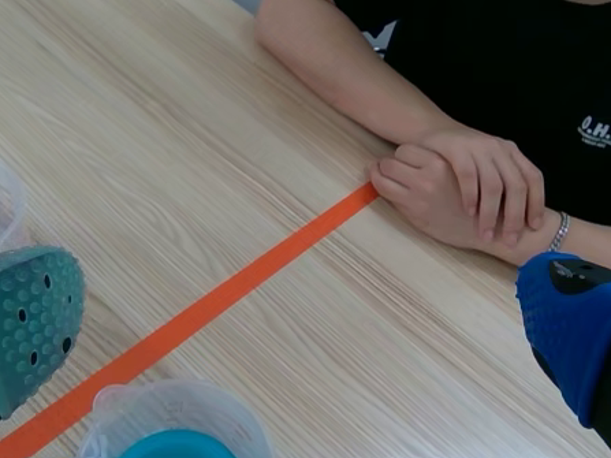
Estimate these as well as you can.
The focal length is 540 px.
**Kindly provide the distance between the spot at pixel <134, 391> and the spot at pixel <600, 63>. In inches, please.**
About 20.7 in

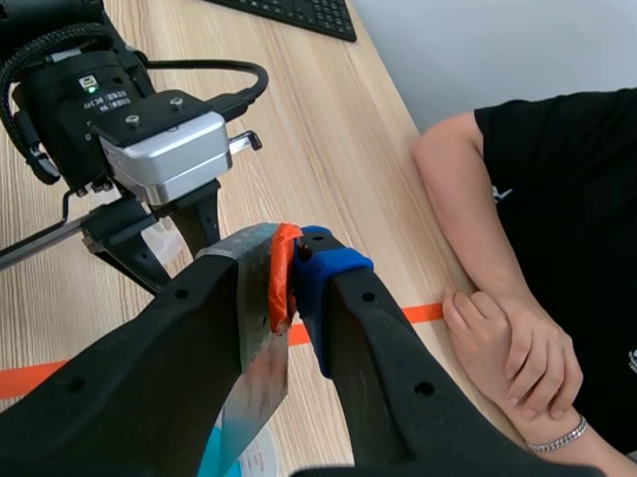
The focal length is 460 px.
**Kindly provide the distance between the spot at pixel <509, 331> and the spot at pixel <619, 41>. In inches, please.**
About 21.7 in

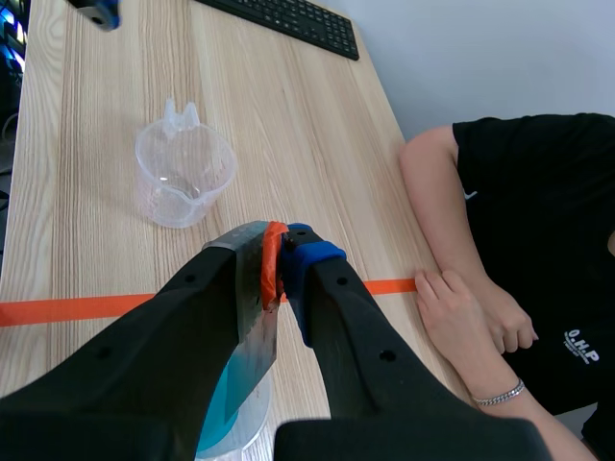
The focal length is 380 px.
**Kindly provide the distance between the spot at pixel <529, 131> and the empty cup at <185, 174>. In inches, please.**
About 19.8 in

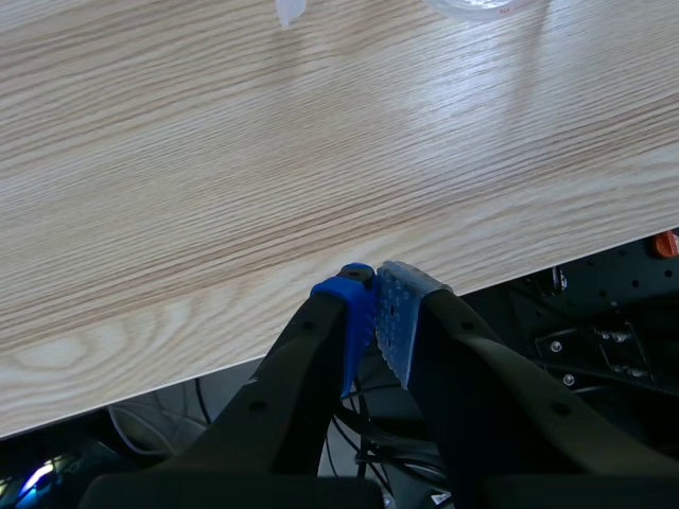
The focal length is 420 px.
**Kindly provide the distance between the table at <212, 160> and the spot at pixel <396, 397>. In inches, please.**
About 11.2 in

